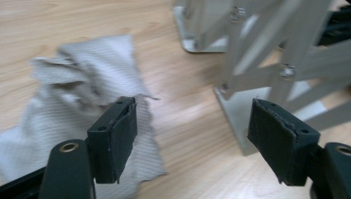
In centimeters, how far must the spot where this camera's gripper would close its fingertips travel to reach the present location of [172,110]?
7.1

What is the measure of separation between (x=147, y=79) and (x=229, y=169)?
0.123 meters

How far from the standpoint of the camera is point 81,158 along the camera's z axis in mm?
60

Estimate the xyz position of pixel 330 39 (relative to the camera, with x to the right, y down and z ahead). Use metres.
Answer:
(0.178, -0.070, 0.206)

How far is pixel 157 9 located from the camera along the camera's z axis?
247 mm

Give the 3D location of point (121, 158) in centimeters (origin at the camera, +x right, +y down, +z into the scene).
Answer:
(-2.3, 2.5, 7.7)

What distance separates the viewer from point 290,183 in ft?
0.222

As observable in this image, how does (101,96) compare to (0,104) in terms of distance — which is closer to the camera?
(101,96)

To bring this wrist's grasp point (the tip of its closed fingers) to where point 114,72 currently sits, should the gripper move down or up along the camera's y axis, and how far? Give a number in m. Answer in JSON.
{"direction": "up", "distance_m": 0.027}

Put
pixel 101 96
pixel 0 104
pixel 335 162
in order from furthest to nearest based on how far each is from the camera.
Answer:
pixel 0 104, pixel 101 96, pixel 335 162

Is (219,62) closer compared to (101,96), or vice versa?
(101,96)

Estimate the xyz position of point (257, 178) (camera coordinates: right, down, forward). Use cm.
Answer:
(7.7, 7.4, 16.9)

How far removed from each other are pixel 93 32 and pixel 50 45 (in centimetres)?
4.7

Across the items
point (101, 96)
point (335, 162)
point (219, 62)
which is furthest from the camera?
point (219, 62)

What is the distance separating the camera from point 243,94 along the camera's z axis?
0.690 feet

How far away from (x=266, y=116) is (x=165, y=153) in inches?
4.09

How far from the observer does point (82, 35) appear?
0.203 metres

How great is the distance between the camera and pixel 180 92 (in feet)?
0.640

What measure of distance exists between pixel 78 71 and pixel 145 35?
0.111m

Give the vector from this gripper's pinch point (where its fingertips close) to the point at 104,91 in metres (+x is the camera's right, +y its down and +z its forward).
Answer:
(-0.061, -0.014, 0.016)

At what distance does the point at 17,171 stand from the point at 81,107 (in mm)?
75

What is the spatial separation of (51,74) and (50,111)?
0.033m

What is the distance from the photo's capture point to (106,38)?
0.535 feet

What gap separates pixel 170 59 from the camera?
21.3 centimetres

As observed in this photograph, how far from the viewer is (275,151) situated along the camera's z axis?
0.076 meters

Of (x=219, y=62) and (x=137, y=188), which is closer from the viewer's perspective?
(x=137, y=188)

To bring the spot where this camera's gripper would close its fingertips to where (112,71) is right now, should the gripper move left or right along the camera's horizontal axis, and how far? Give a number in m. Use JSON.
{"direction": "left", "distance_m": 0.056}
